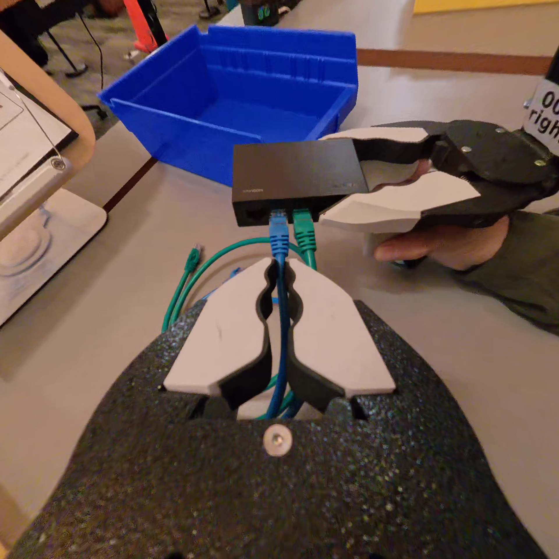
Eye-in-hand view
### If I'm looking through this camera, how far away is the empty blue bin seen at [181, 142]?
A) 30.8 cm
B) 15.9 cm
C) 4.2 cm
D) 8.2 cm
A

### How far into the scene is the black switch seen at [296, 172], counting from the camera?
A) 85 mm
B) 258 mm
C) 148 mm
C

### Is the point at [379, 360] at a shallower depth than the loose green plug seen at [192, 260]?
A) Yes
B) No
A

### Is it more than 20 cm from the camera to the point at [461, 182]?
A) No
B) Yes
A

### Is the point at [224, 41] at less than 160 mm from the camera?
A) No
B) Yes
A

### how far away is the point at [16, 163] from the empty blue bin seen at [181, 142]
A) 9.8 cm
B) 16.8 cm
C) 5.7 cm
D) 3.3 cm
B

